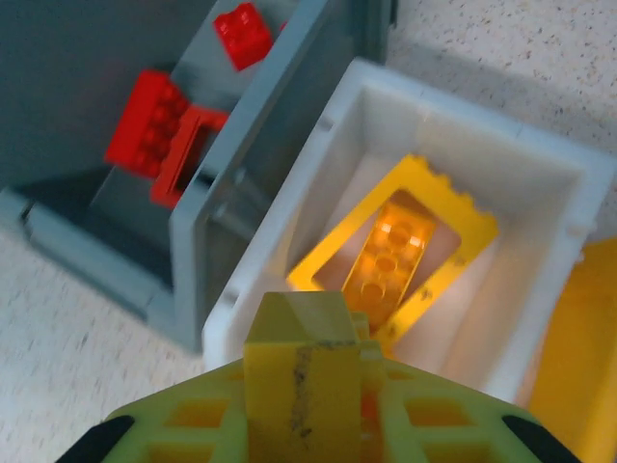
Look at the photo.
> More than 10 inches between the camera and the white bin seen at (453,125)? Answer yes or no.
No.
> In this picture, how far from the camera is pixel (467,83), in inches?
Somewhere near 9.8 inches.
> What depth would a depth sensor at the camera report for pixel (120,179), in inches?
The camera is 10.5 inches from pixel (120,179).
